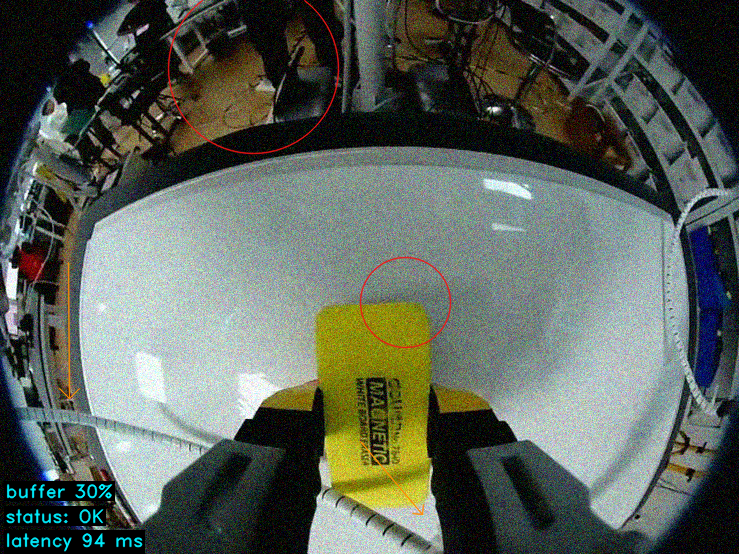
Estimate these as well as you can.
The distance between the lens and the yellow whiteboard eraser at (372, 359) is 0.092 m.
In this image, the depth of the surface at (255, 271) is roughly 0.134 m.
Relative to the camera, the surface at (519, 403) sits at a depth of 0.118 m.
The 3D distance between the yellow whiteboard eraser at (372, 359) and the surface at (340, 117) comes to 0.170 m.
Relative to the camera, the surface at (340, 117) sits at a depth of 0.154 m.
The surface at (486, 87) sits 1.004 m from the camera.
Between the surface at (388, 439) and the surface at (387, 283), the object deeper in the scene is the surface at (387, 283).
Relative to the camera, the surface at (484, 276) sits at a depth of 0.131 m.
